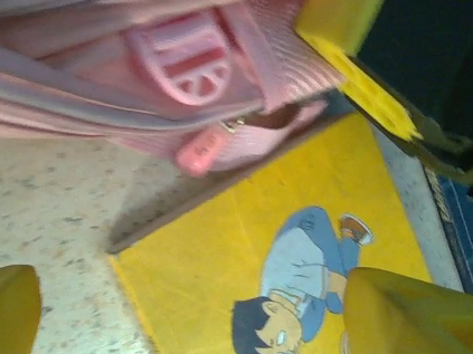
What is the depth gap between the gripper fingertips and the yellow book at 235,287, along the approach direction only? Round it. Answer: 7 cm.
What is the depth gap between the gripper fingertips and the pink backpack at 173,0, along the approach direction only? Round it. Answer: 9 cm.
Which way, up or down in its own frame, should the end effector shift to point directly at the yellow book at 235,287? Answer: Down.
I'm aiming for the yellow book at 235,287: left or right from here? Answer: Right.
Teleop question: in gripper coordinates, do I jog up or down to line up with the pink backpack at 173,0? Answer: Up.
